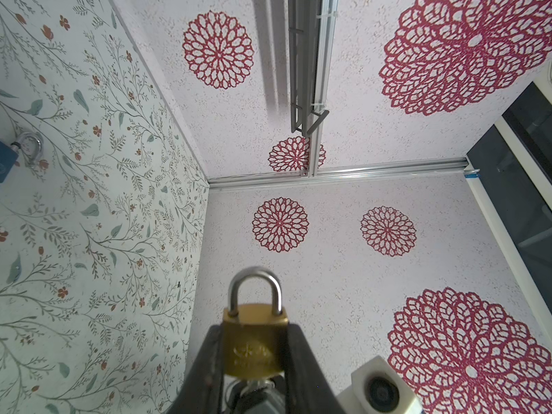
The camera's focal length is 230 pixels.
Question: How far is the spot at pixel (439, 55) from where the picture was taken? Measure in cm. Don't use digits.
Answer: fifty-six centimetres

Question: What's nearer the camera in this picture, the spot at pixel (194, 13) or the spot at pixel (415, 228)?
Answer: the spot at pixel (194, 13)

Question: which is nearer, the spot at pixel (409, 358) or the spot at pixel (121, 137)
Answer: the spot at pixel (121, 137)

Question: What's the camera's distance to the spot at pixel (307, 360)? Measure in cm. Don't use digits.
Answer: seven centimetres

Question: Where along the depth axis is the spot at pixel (219, 19), counting from the camera? Measure in cm. Don't use digits.
Answer: forty-nine centimetres

